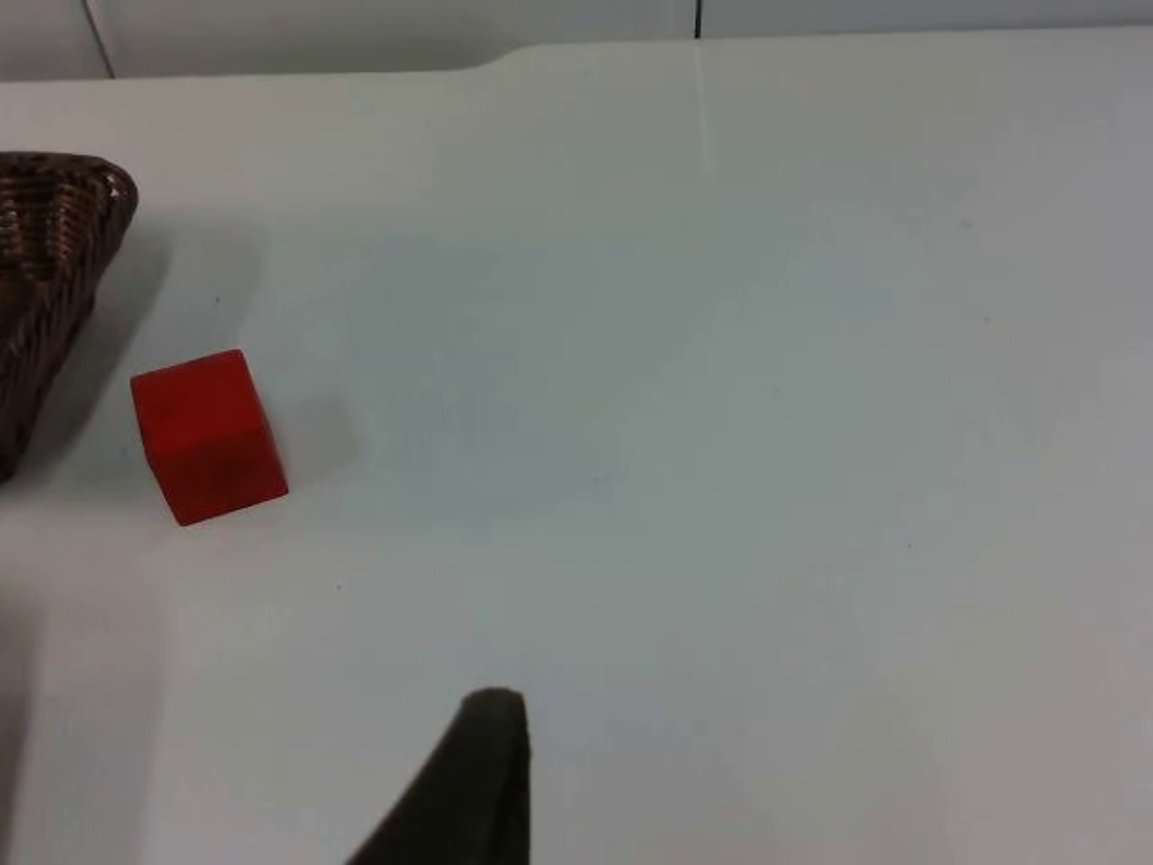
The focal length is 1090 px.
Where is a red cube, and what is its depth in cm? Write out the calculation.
Location: (209, 446)
Edges: (183, 363), (229, 511)
Size in pixels = √((229 - 183)² + (511 - 363)²) = 155 px
Actual size ≈ 6.7 cm
Distance from the camera = focal length × actual size / size in pixels = 1090 × 6.7 / 155 = 47.1 cm
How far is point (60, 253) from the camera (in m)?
0.566
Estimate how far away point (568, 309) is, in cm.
56.9
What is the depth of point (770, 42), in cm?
73.0
